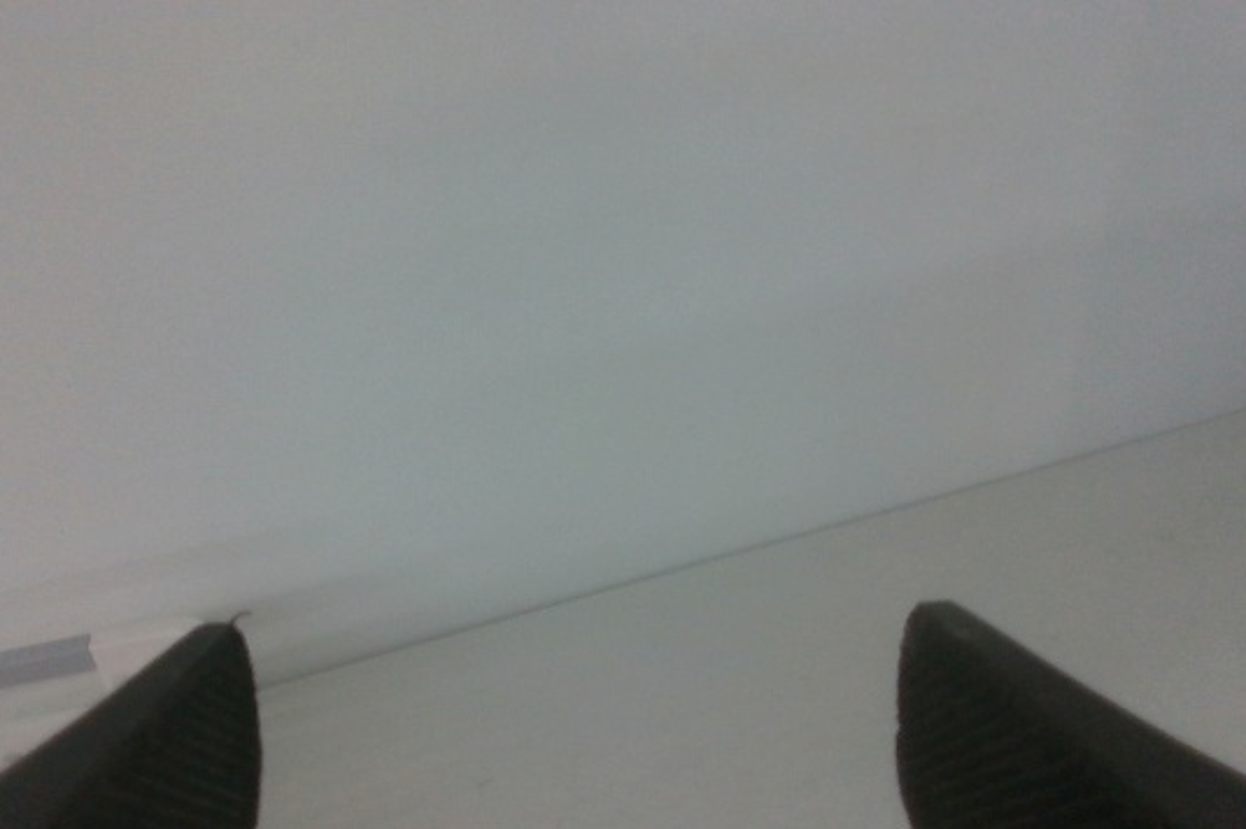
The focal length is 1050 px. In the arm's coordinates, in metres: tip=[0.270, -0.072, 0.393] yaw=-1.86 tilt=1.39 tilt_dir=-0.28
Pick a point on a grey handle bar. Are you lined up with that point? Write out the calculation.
Grey handle bar: pixel (15, 671)
Where the gripper would land if lowered straight down: below the image
Offset right in the image ≈ -0.264 m
Offset up in the image ≈ 0.268 m
Image right, in the arm's axes = (cos(yaw), sin(yaw)) = (cos(-1.86), sin(-1.86)) = (-0.285, -0.958)
Image up, in the arm's axes = (-sin(yaw), cos(yaw)) = (0.958, -0.285)
Move = offset right * image right + offset up * image up = -0.264 * (-0.285, -0.958) + 0.268 * (0.958, -0.285) = (0.332, 0.177) m
New position = tip + move = (0.270, -0.072) + (0.332, 0.177) = (0.602, 0.105) m
Length of the move = sqrt(0.332^2 + 0.177^2) = 0.376 m
Lined up (within 0.02 m)? 0.376 >= 0.02, so no
